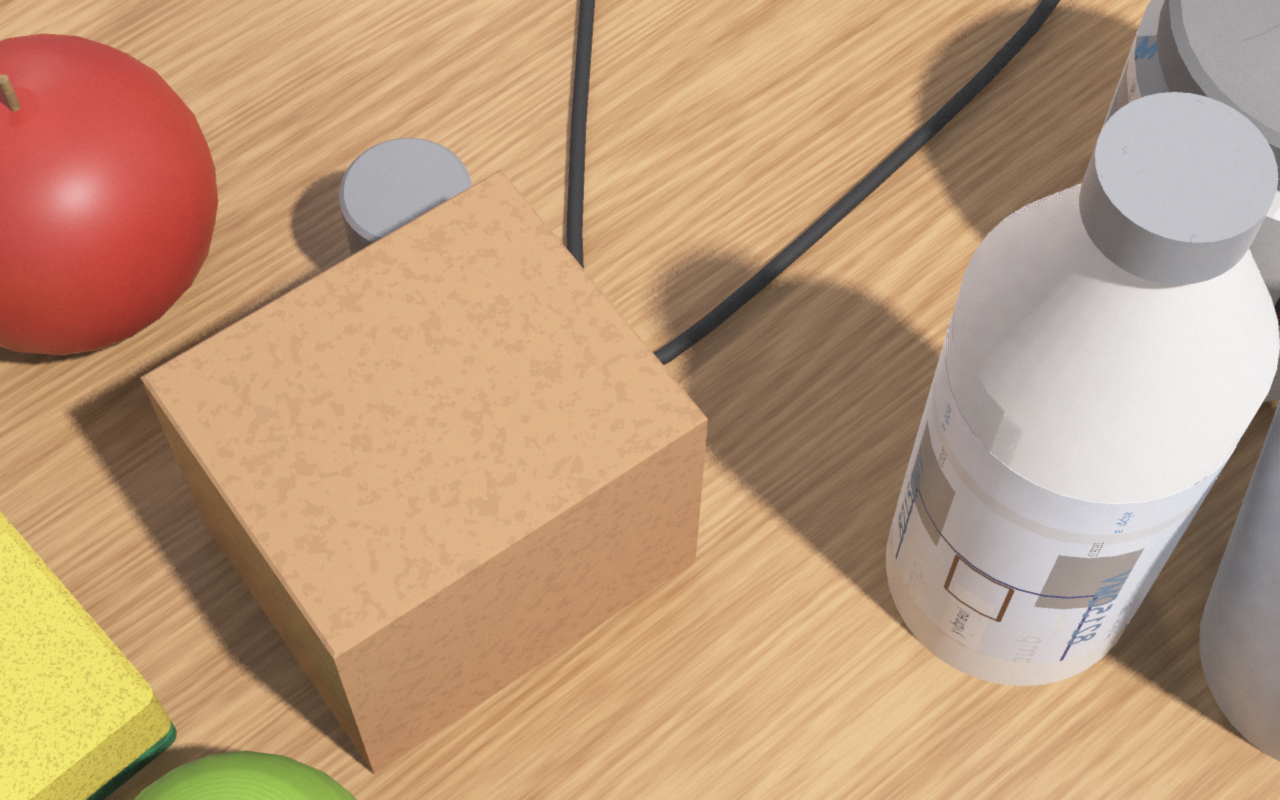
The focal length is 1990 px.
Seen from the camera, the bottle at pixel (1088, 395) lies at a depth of 13.9in.
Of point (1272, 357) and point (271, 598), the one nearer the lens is point (1272, 357).
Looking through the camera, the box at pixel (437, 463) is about 15.9in away.
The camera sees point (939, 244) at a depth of 20.3in.
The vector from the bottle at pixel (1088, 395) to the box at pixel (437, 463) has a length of 5.2in.
